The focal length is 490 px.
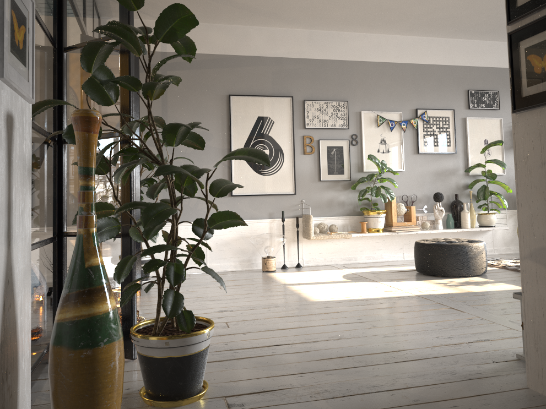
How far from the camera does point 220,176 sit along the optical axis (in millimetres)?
5851

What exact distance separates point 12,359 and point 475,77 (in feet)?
22.1

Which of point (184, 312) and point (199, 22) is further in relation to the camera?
point (199, 22)

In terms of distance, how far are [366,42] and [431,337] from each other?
14.8 feet

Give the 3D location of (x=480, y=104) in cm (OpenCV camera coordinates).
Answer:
(289, -140, 670)

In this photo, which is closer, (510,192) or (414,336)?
(414,336)

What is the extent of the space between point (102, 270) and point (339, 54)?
5.37 metres

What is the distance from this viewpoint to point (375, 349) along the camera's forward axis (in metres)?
2.72

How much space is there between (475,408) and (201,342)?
111cm

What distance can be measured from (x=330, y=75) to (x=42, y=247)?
14.9 feet

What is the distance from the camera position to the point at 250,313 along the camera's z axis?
12.0ft

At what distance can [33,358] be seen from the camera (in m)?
2.37

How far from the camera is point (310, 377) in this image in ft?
7.65

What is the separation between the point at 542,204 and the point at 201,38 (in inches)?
186

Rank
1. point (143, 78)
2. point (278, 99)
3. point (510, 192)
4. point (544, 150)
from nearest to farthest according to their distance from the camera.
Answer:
point (544, 150), point (143, 78), point (278, 99), point (510, 192)

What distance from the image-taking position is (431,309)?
142 inches

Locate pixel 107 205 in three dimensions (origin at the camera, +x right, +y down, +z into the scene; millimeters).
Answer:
(-782, 1, 2307)

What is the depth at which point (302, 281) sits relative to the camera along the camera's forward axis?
4967mm

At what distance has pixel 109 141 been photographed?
8.86ft

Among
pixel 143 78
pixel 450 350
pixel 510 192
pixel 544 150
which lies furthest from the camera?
pixel 510 192

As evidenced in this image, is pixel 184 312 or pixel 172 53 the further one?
pixel 172 53

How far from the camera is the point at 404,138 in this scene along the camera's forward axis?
644 cm

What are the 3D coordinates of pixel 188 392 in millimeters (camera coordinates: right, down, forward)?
(-350, 773, 2075)
